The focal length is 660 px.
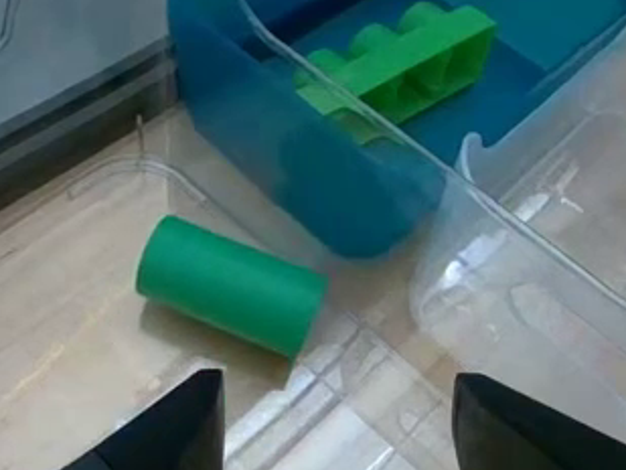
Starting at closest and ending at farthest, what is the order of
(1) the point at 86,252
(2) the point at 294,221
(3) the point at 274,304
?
1. (3) the point at 274,304
2. (1) the point at 86,252
3. (2) the point at 294,221

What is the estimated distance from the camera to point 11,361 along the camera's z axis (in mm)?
220

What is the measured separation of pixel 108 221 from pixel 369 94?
0.12 metres

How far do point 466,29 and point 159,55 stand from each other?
13.9 centimetres

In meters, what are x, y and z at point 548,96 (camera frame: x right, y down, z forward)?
(0.088, -0.052, 0.260)

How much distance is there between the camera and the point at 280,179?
10.41 inches

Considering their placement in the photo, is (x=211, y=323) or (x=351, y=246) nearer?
(x=211, y=323)

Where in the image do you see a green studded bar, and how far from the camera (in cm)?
[392, 59], 29.5 cm

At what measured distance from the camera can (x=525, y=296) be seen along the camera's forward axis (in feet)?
0.68

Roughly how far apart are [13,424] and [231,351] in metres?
0.08

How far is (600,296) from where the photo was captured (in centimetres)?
18.2

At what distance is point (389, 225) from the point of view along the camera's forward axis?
24.1 centimetres

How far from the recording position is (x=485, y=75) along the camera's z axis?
34.7 centimetres

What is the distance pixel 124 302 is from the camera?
0.24 m

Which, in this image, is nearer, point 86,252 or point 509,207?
point 86,252

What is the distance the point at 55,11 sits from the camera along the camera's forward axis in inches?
10.11

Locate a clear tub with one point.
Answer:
(19, 355)

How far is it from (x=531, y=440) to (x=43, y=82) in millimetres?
242

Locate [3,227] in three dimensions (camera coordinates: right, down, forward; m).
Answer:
(-0.121, -0.003, 0.249)
